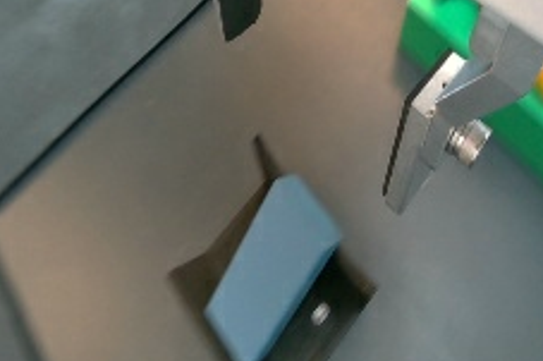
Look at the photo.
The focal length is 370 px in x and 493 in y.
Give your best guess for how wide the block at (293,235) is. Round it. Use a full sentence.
The real width of the block at (293,235) is roughly 5 cm.
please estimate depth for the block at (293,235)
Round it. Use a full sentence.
The block at (293,235) has a depth from the camera of 25 cm.
